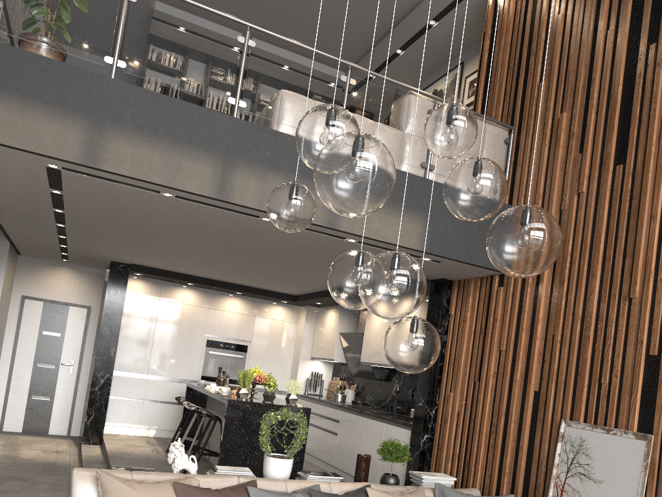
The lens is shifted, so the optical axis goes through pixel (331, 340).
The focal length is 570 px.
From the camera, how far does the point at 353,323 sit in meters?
8.39

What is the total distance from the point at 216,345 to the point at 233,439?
3312mm

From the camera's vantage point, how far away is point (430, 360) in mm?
2284

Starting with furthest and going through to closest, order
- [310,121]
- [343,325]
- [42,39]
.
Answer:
[343,325], [42,39], [310,121]

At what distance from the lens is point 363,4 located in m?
6.78

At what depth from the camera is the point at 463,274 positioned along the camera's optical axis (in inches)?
210

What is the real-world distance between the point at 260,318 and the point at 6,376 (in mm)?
3899

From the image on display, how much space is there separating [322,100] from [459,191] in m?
2.69

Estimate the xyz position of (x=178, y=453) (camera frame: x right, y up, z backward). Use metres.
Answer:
(-1.01, -0.75, -3.77)

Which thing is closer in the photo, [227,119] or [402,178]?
[227,119]

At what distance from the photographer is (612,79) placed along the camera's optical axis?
4.29m

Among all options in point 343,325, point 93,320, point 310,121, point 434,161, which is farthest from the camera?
point 93,320

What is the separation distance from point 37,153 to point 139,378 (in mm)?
5161

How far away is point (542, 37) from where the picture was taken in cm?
504

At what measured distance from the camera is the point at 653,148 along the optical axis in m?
3.85

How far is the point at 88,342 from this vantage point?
8953 mm

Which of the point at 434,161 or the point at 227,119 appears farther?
the point at 434,161

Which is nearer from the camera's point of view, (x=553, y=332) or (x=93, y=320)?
(x=553, y=332)

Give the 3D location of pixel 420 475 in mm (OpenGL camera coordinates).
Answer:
(711, -1068, -4493)

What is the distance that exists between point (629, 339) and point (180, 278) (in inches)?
236

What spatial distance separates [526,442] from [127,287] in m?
6.02

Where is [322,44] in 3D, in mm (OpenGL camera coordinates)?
(-119, 4039, -7735)

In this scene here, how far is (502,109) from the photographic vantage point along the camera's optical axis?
544cm
